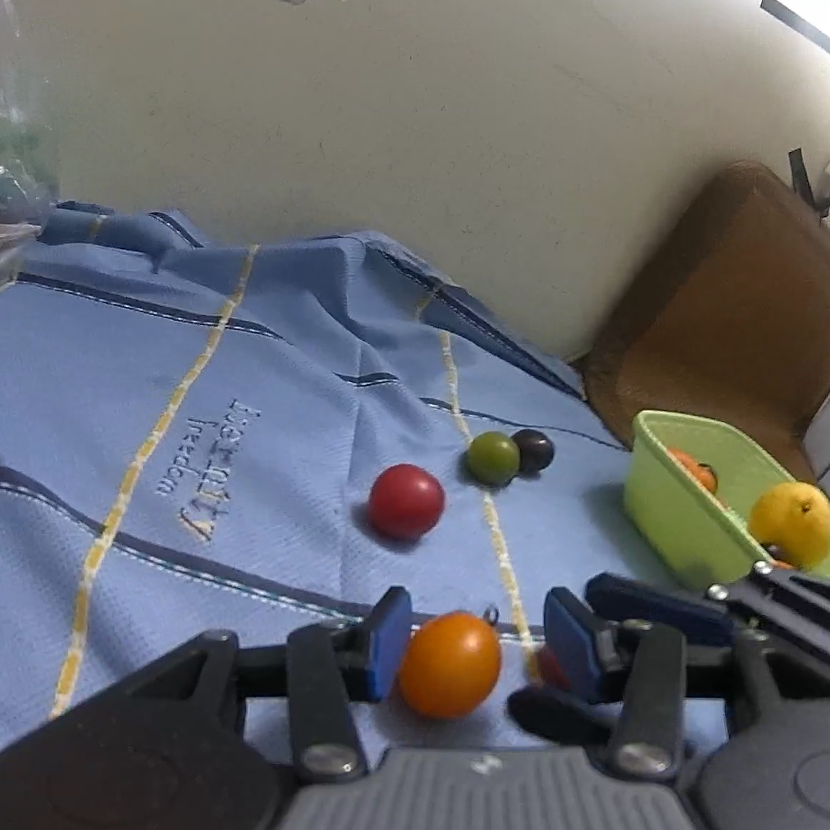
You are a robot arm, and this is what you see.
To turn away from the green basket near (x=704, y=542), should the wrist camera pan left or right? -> left
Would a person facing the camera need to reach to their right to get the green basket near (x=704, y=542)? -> no
